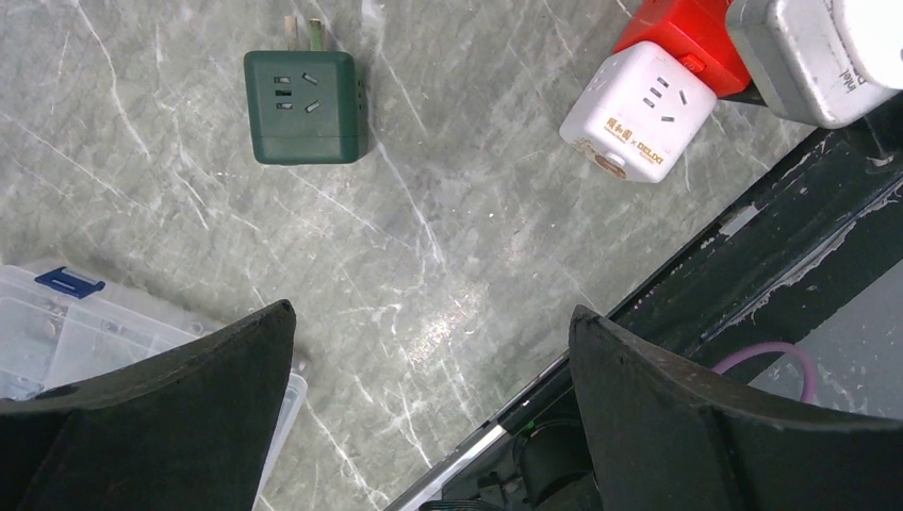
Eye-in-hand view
Question: Suppose someone pokes the white power strip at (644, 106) so it slides right in the picture; does it go toward the centre or away from the centre of the frame?
Answer: away from the centre

Question: Is the white power strip's center x pixel coordinate greater than the dark green cube adapter's?
Answer: yes

Question: Suppose the photo fades out column by column, beginning on the left. Is the red plug gone before the middle of the picture?
Answer: no

Question: To widen the gap between the dark green cube adapter and the red plug by moving only the dark green cube adapter, should it be shoved left or right in the image?
Answer: left

